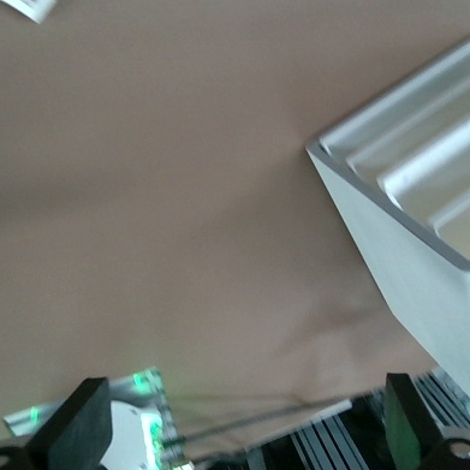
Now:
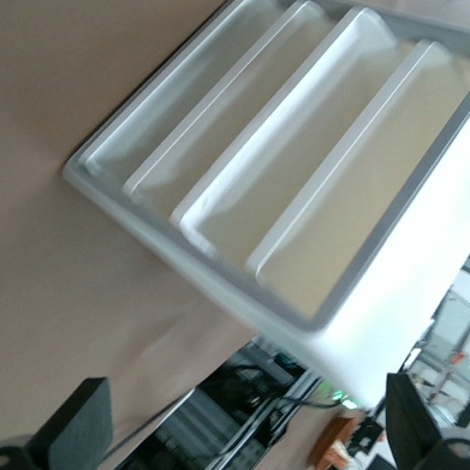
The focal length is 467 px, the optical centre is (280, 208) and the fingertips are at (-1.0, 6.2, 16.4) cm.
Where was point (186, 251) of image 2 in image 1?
[380, 208]
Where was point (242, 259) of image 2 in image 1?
[424, 215]
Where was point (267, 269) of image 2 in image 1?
[443, 231]
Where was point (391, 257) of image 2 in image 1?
out of view
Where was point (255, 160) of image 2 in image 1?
[452, 155]
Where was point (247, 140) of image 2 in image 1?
[449, 135]
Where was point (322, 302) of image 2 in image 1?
out of view
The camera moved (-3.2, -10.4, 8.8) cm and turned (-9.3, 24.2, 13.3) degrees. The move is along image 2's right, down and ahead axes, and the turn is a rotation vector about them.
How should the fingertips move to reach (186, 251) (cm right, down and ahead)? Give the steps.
Match in image 1: (380, 208)
Lens distortion: small
Corrected for the turn = (380, 208) rotated by (9.3, -24.2, -13.3) degrees = (169, 131)
Disparity in y = 131 - 251 = -120 px
Pixels from centre = 131 - 208 = -77 px
Depth = (focal length * move down - pixels from centre * move ahead) / disparity = (467 * (-10.4) - (-77) * 8.8) / (-120) = (-4856.8 - (-677.6)) / (-120) = -4179.2 / (-120) = 34.8 cm
Right of the camera = (x - centre x) * depth / focal length = (186 - 280) * 34.8 / 467 = -7.0 cm
Down from the camera = (y - centre y) * depth / focal length = (251 - 208) * 34.8 / 467 = 3.2 cm
From the fingertips = (right, down, depth) - fingertips = (-7.0, 3.2, 34.8) - (-1.0, 6.2, 16.4) = (-6.0, -3.0, 18.4) cm
Would closing now pinch that exact spot? no
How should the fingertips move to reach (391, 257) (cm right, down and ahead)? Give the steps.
Match in image 1: out of view, so can't triangulate
Estimated depth: about 32.9 cm
Right of the camera = (x - centre x) * depth / focal length = (391 - 280) * 32.9 / 467 = 7.8 cm
Down from the camera = (y - centre y) * depth / focal length = (257 - 208) * 32.9 / 467 = 3.5 cm
From the fingertips = (right, down, depth) - fingertips = (7.8, 3.5, 32.9) - (-1.0, 6.2, 16.4) = (8.8, -2.7, 16.5) cm
Would closing now pinch that exact spot? no
